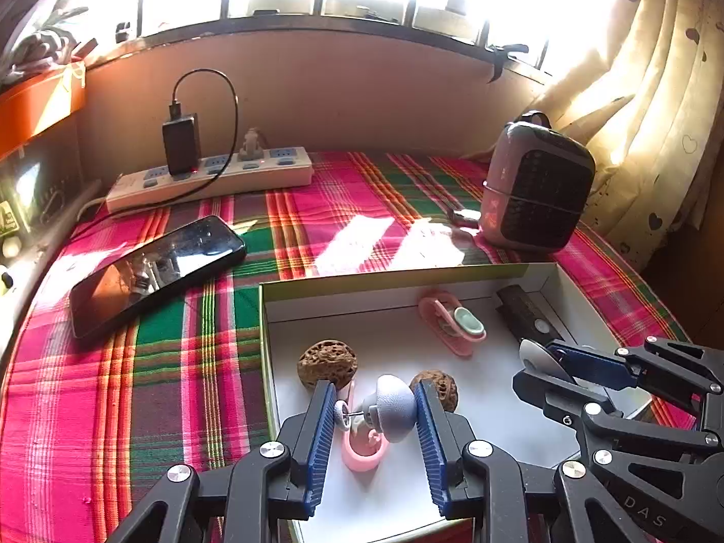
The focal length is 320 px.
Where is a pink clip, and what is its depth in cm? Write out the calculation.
Position in the image: (440, 308)
Opposite edges: (426, 294), (473, 344)
Size in pixels = sqrt((473 - 426)^2 + (344 - 294)^2) = 69 px
Physical size ≈ 4.5 cm
Distance from the camera = focal length * physical size / size in pixels = 320 * 4.5 / 69 = 20.9 cm
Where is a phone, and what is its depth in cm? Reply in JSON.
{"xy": [185, 258], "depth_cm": 21.4}
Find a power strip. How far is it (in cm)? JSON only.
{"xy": [281, 167], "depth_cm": 31.4}
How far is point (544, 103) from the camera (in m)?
0.397
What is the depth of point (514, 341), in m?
0.216
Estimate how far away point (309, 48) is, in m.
0.328
